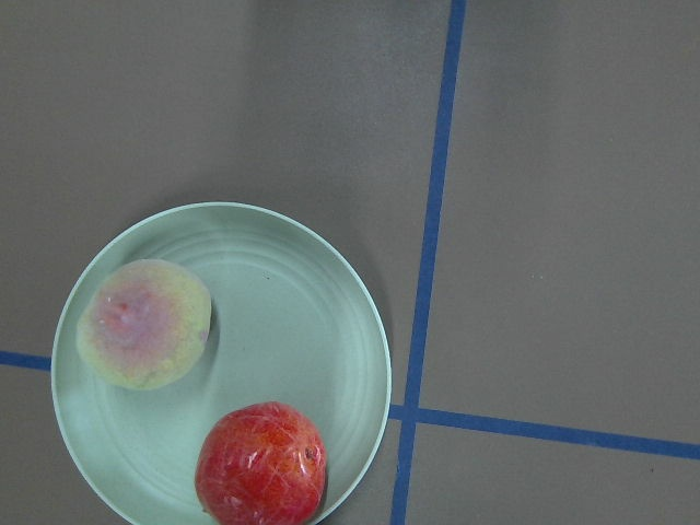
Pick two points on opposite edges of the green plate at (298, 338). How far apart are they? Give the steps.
Actual size ~ 23.0 cm
Edge pixels: (53, 363), (388, 363)
Apparent size = 388 - 53 = 335 px
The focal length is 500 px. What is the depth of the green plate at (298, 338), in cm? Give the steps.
Distance = focal length * actual size / apparent size = 500 * 23.0 / 335 = 34.3 cm
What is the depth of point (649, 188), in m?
0.346
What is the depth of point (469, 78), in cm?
35.7
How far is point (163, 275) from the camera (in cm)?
34.7
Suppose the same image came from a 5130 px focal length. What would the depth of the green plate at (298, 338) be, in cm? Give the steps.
Distance = focal length * actual size / apparent size = 5130 * 23.0 / 335 = 352.2 cm
